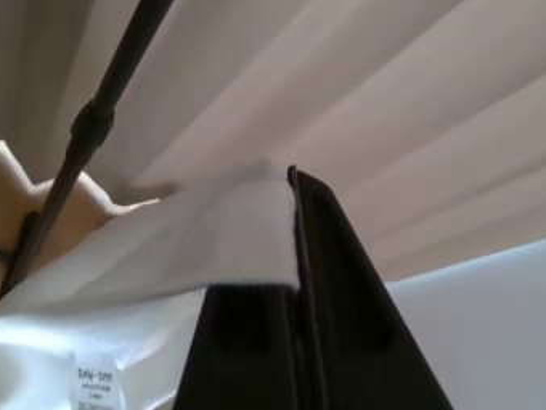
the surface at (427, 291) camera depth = 1397 mm
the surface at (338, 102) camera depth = 861 mm
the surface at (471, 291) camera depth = 1274 mm
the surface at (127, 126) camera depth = 1073 mm
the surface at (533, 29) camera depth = 671 mm
